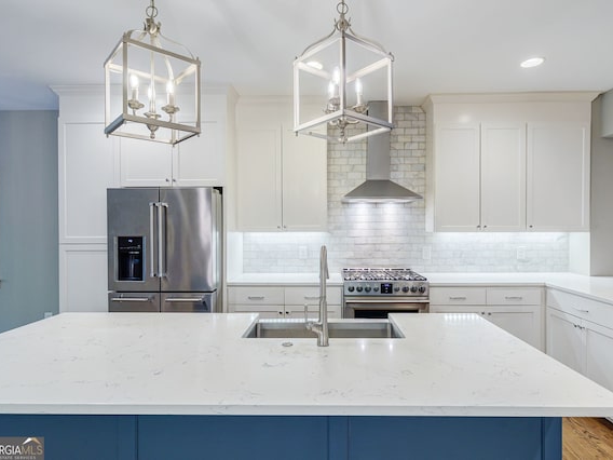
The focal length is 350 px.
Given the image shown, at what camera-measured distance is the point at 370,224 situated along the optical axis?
375cm

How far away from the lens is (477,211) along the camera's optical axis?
336 cm

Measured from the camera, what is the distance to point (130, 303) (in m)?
3.02

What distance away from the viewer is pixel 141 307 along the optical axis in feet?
9.90

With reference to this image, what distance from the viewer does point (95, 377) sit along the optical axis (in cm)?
122

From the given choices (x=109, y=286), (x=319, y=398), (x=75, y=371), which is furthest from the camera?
(x=109, y=286)

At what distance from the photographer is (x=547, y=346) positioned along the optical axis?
2996 mm

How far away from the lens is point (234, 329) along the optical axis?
1.75 metres

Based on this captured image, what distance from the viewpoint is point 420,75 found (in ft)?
9.66

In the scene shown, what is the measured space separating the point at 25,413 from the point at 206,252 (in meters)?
1.98

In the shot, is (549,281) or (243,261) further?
(243,261)

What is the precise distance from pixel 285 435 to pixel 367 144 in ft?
9.99

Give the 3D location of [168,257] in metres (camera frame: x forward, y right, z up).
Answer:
(2.99, -1.14, -0.23)

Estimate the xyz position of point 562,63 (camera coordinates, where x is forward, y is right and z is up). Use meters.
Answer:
(2.66, 1.99, 1.30)

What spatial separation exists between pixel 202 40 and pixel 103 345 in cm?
200

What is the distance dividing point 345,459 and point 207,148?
271cm

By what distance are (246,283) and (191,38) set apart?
6.39 ft

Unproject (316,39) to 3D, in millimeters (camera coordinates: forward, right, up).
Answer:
(2398, 73, 1296)

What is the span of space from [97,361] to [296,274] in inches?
93.4

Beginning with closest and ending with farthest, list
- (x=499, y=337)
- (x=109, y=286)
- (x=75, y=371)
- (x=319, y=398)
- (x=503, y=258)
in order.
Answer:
(x=319, y=398) → (x=75, y=371) → (x=499, y=337) → (x=109, y=286) → (x=503, y=258)

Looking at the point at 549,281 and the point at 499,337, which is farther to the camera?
the point at 549,281

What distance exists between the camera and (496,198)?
10.9 feet

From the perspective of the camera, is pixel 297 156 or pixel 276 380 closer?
pixel 276 380
